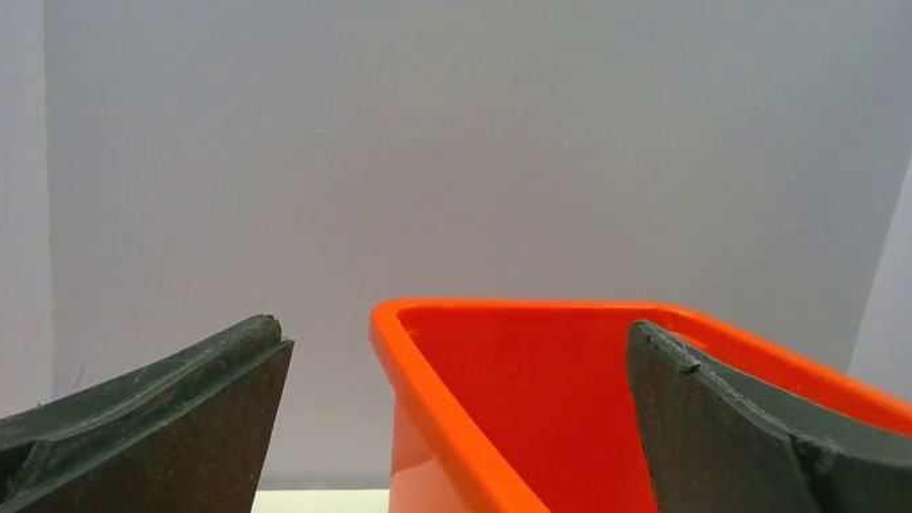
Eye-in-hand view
### sideways offset the bin at (520, 490) vs gripper
2.3cm to the right, approximately.

